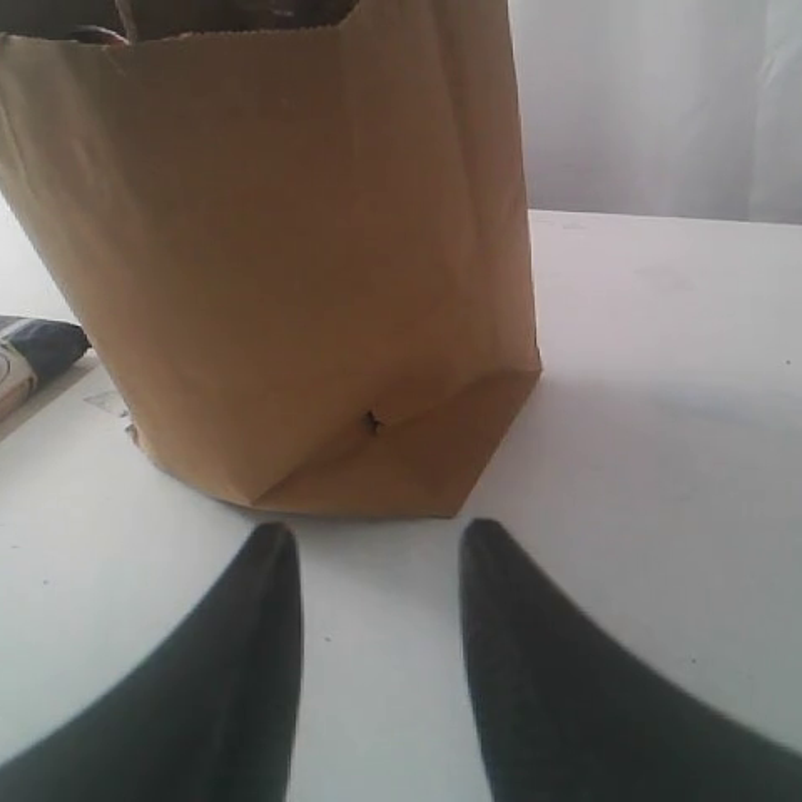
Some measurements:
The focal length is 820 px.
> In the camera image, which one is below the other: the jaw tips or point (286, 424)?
The jaw tips
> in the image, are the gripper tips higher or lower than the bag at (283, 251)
Lower
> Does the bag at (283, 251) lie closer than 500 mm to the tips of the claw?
Yes
